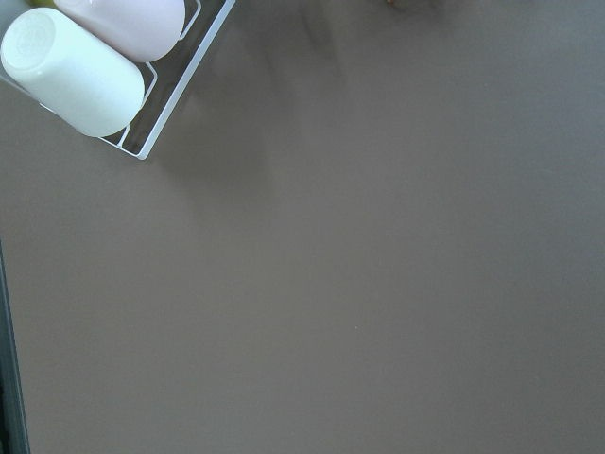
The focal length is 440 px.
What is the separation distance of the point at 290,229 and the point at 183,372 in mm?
172

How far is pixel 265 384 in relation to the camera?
1.360ft

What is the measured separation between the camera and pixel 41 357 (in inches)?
17.41

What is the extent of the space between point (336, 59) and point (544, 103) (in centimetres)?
20.8

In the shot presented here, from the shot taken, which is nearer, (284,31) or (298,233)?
(298,233)

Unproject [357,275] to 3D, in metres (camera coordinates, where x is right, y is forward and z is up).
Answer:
(0.052, 0.419, -0.044)

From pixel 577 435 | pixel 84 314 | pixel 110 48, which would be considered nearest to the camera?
pixel 110 48

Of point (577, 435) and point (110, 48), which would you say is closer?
point (110, 48)

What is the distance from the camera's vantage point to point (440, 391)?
0.397 m

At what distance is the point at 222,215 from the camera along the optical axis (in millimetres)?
442

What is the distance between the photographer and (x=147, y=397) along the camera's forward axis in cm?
42.5

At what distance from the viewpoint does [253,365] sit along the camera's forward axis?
0.418 meters

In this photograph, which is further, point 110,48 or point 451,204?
point 451,204

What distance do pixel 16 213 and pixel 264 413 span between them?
0.333m

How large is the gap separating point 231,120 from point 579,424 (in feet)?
1.409

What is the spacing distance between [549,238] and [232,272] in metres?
0.300

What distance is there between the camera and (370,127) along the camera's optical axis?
43.7cm

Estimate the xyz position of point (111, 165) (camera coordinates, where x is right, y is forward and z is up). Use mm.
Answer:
(-201, 462, 67)

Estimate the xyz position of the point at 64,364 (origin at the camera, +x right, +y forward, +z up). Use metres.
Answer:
(-0.238, 0.439, -0.135)

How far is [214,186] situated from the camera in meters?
0.447

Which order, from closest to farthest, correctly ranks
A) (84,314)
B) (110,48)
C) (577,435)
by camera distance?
(110,48), (577,435), (84,314)

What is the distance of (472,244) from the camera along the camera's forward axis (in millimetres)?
411

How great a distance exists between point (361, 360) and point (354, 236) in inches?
4.56
